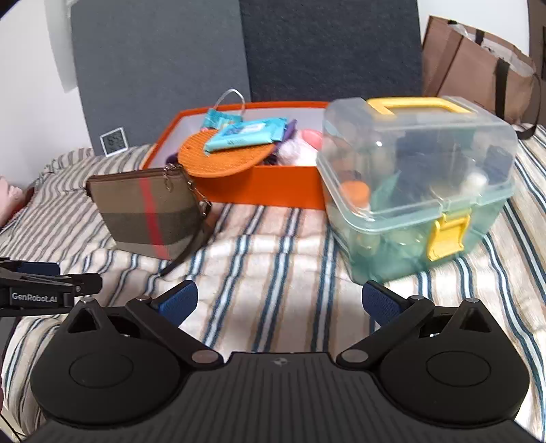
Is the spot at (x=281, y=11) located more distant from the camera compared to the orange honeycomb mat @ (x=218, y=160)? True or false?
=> true
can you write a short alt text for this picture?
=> a two-fingered black gripper faces a brown pouch, an orange box of odds and ends and a clear lidded bin on striped fabric.
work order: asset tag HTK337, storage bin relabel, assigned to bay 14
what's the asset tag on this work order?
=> HTK337
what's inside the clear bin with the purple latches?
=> the latches are yellow, not purple; some orange and pale things are inside
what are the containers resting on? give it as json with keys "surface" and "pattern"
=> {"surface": "fabric cover", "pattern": "stripes"}
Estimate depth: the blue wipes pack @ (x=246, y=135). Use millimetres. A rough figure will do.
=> approx. 320 mm
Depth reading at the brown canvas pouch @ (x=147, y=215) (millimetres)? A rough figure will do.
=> approx. 280 mm
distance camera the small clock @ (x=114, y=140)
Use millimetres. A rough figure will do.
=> approx. 565 mm
